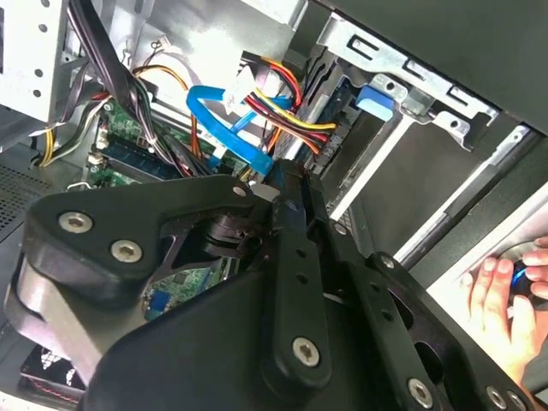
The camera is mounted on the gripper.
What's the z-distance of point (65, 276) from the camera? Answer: I'd say 2.5 inches.
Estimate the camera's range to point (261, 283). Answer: Its depth is about 3.3 inches.
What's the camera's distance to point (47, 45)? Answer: Maybe 5.6 inches.
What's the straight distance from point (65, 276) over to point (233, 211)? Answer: Estimated: 2.0 inches.
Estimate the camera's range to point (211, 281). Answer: About 14.8 inches from the camera.
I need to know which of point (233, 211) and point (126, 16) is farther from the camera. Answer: It would be point (126, 16).
